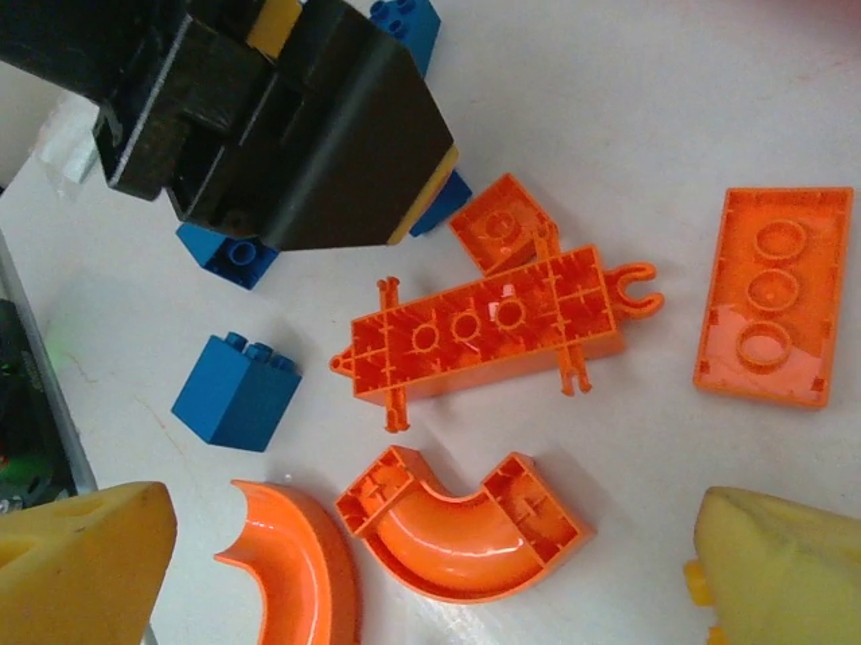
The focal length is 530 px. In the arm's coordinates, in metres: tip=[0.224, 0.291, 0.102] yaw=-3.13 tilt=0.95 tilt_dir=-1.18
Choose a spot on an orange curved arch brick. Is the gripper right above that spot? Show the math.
Orange curved arch brick: pixel (291, 547)
Spot straight below the gripper: (551, 522)
Offset right in the picture ≈ -0.103 m
Offset up in the picture ≈ -0.009 m
Picture right, in the arm's axes = (cos(yaw), sin(yaw)) = (cos(-3.13), sin(-3.13)) = (-1.000, -0.012)
Picture up, in the arm's axes = (-sin(yaw), cos(yaw)) = (0.012, -1.000)
Move = offset right × picture right + offset up × picture up = -0.103 × (-1.000, -0.012) + (-0.009) × (0.012, -1.000) = (0.103, 0.010) m
Goal = tip + move = (0.224, 0.291) + (0.103, 0.010) = (0.327, 0.301) m
Length of the move = √(0.103² + 0.010²) = 0.103 m
Lined up (within 0.02 m)? 0.103 ≥ 0.02, so no
